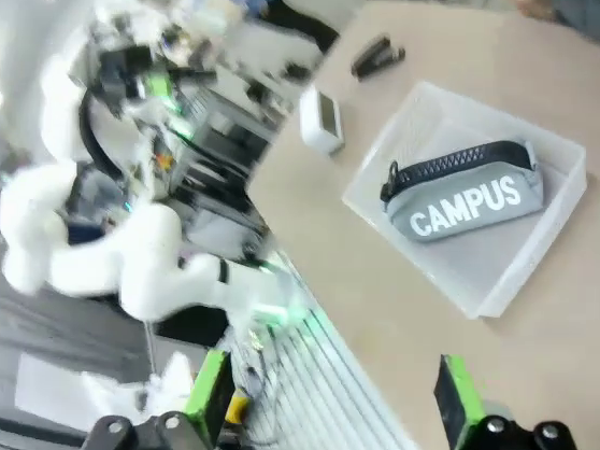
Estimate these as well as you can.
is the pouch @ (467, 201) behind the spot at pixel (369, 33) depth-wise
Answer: No
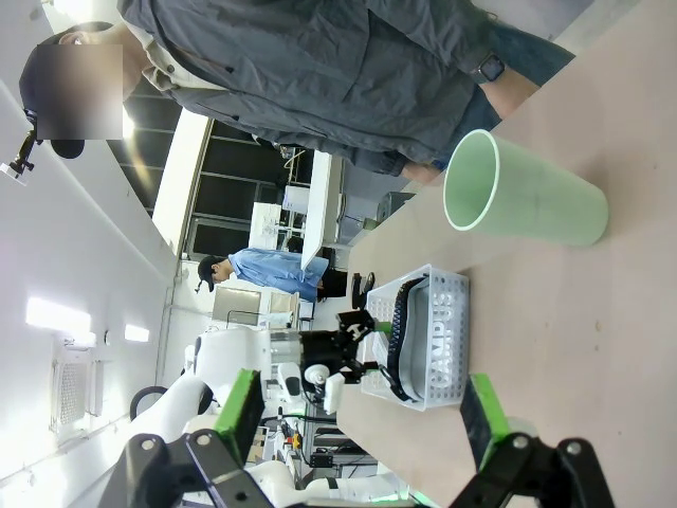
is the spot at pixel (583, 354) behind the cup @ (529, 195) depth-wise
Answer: Yes
